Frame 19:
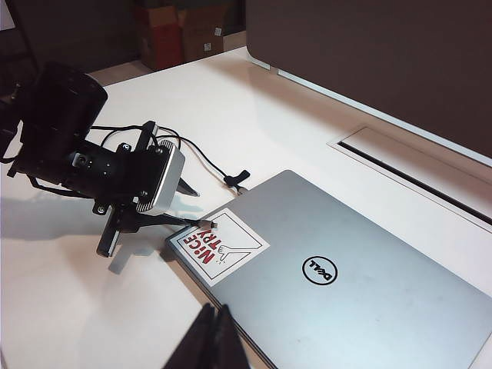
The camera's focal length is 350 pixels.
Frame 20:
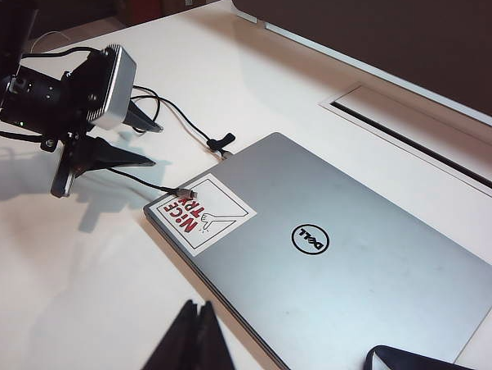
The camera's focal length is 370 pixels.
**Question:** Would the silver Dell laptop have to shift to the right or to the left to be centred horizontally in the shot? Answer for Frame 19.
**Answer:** left

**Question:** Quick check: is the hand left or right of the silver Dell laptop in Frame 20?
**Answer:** left

